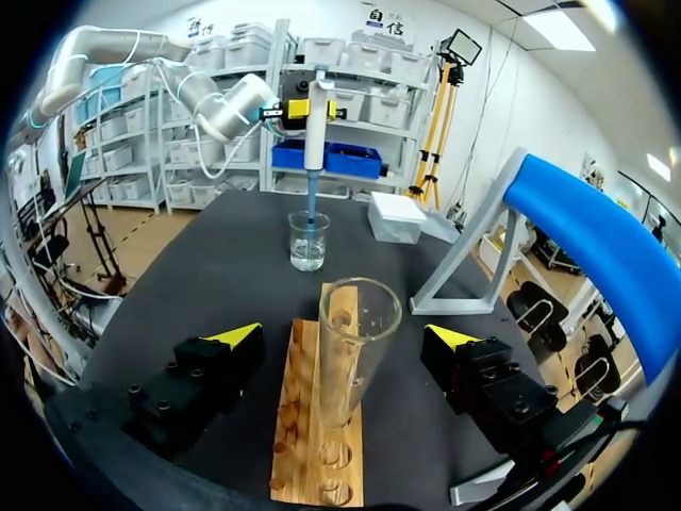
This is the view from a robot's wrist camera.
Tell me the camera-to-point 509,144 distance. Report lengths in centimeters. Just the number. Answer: 192.1
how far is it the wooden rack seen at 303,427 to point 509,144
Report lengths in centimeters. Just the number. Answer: 300.5
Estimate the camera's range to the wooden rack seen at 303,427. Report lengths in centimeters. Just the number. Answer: 15.9
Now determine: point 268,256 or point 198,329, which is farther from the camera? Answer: point 268,256
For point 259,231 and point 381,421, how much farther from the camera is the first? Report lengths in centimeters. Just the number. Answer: 26.8
